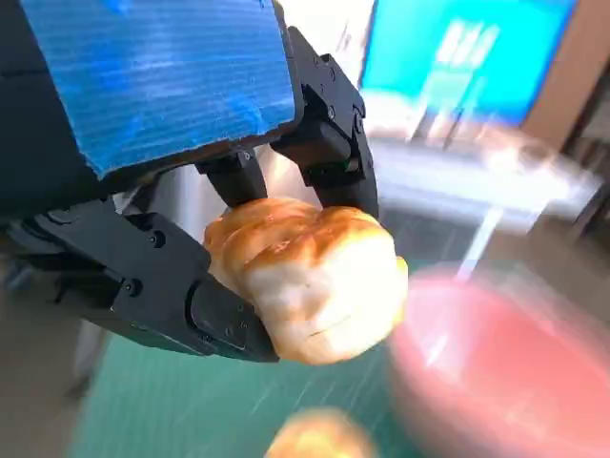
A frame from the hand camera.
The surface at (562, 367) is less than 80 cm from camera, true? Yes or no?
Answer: Yes.
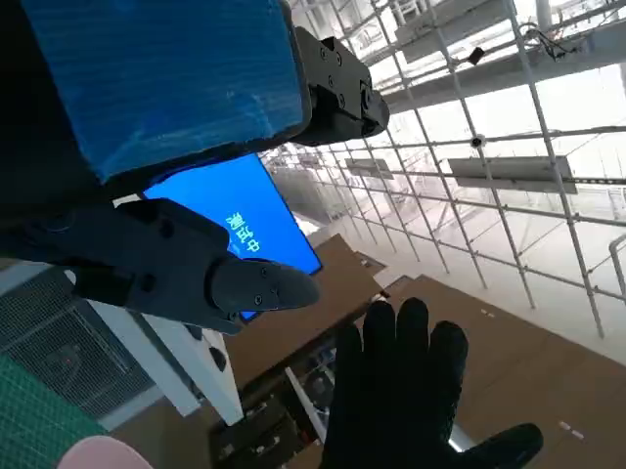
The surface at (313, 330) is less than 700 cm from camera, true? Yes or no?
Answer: Yes.
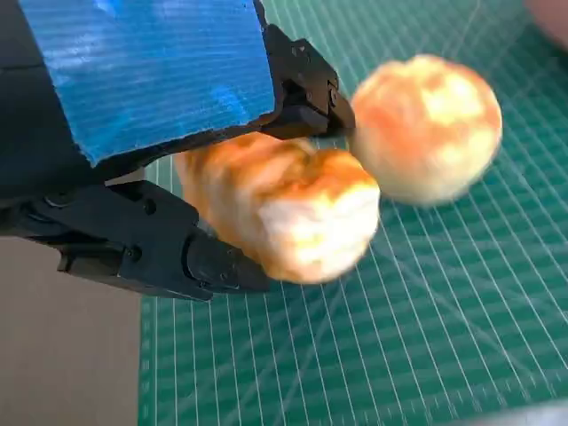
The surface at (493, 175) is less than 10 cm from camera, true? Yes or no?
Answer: No.
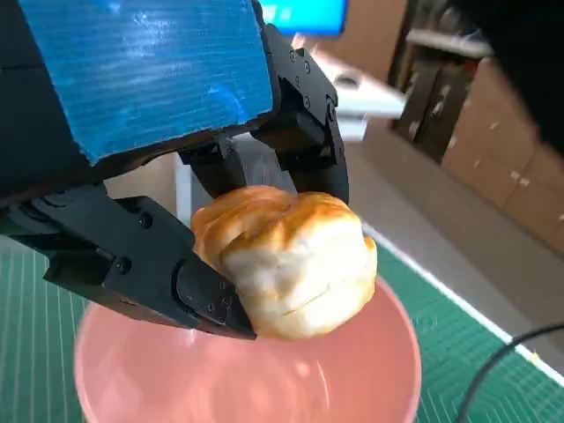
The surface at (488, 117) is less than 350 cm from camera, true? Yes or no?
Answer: Yes.
